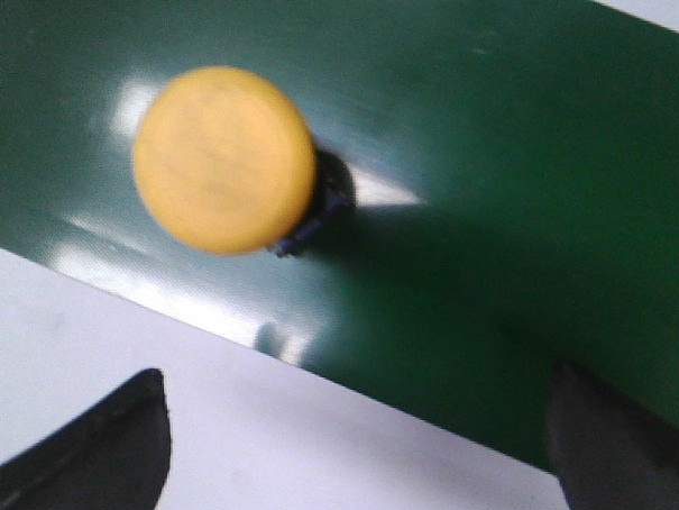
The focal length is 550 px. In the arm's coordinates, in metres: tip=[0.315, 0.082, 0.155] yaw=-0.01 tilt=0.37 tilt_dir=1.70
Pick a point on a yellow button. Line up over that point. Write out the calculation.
Yellow button: at (222, 152)
Spot straight below the gripper: (378, 351)
Error right in the image ≈ -0.029 m
Error up in the image ≈ 0.054 m
Image right, in the arm's axes = (cos(yaw), sin(yaw)) = (cos(-0.01), sin(-0.01)) = (1.000, -0.010)
Image up, in the arm's axes = (-sin(yaw), cos(yaw)) = (0.010, 1.000)
Move = error right × image right + error up × image up = -0.029 × (1.000, -0.010) + 0.054 × (0.010, 1.000) = (-0.028, 0.054) m
Target = tip + move = (0.315, 0.082) + (-0.028, 0.054) = (0.287, 0.136) m
Distance to move = √((-0.028)² + 0.054²) = 0.061 m
Lined up to begin with (within 0.02 m)? 0.061 ≥ 0.02, so no
